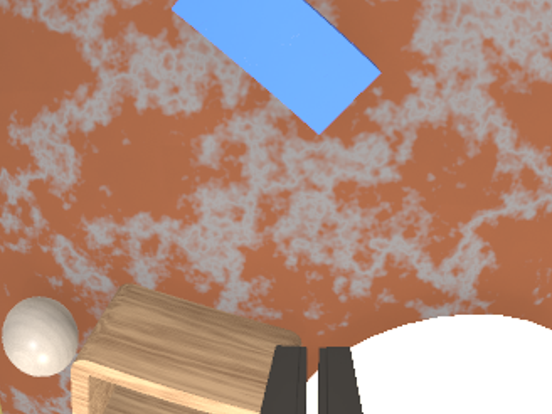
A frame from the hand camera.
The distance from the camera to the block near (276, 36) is 15 cm.
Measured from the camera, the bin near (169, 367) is 18 cm away.
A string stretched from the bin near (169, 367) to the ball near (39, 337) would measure 7 cm.
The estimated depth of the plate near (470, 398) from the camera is 23 cm.
